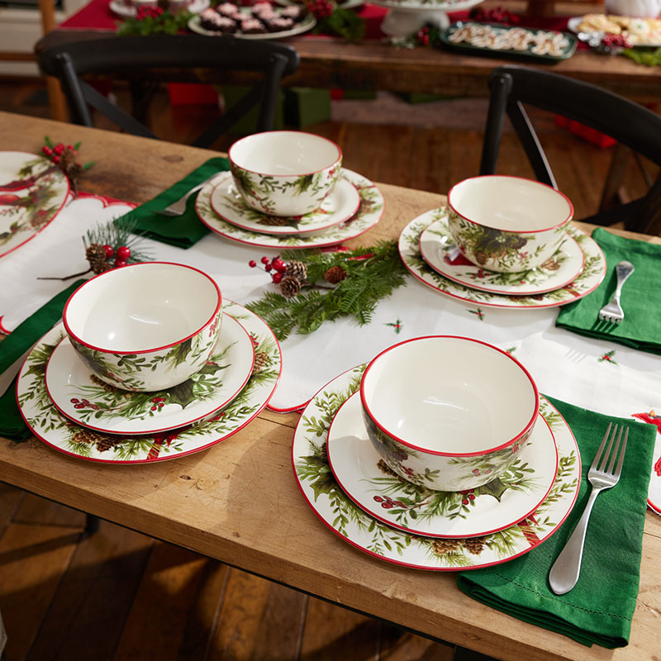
The depth of the place setting near (438,457) is 0.90 metres.
Measured point to point, pixel (129,430) and the green cloth napkin near (174,224) are 0.43 metres apart.
In camera coordinates, the green cloth napkin near (174,224) has a depth of 1.37 metres.
